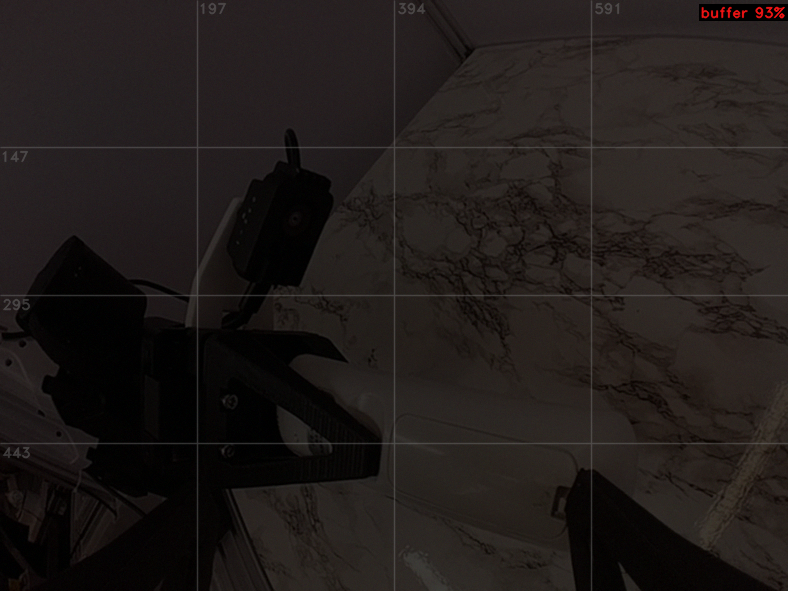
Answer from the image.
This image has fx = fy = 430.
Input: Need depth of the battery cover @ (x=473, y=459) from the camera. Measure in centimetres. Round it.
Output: It's about 11 cm away.
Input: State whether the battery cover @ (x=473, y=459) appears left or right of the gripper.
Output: For the battery cover @ (x=473, y=459), it's right.
